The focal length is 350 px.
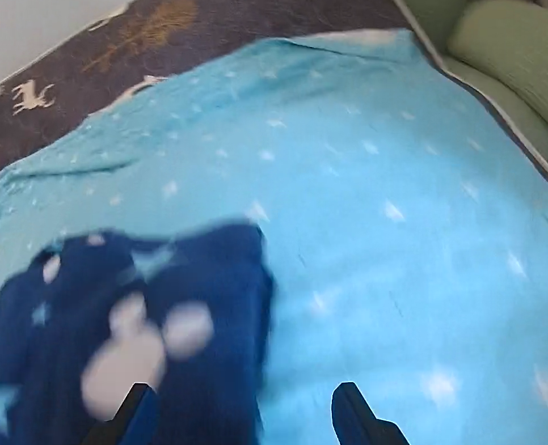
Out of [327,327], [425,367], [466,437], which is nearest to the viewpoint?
[466,437]

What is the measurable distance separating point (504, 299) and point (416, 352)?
97 millimetres

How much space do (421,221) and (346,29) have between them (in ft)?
2.337

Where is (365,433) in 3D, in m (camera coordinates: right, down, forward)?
(0.025, 0.053, 0.077)

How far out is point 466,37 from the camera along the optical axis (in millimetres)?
787

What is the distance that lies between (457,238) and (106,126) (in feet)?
2.798

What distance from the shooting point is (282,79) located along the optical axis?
2.549ft

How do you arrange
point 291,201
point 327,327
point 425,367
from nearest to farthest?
point 425,367, point 327,327, point 291,201

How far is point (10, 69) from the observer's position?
3.448ft

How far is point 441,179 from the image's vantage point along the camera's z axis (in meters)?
0.373

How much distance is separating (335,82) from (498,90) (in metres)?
0.381

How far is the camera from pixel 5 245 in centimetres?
70.3

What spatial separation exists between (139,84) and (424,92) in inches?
28.75

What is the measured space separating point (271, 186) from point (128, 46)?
0.903 metres

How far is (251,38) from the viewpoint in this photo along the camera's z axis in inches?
33.94

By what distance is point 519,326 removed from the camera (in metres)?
0.209

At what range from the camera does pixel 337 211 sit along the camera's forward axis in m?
0.340

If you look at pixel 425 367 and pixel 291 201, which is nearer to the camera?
pixel 425 367

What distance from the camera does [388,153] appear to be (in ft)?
1.393

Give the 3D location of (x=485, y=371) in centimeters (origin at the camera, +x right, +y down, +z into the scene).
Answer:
(14.3, 8.8, 18.6)

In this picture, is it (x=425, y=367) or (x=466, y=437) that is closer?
(x=466, y=437)

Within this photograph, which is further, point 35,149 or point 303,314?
point 35,149

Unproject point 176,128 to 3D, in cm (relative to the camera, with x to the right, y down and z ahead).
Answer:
(-21.7, -22.4, 76.9)
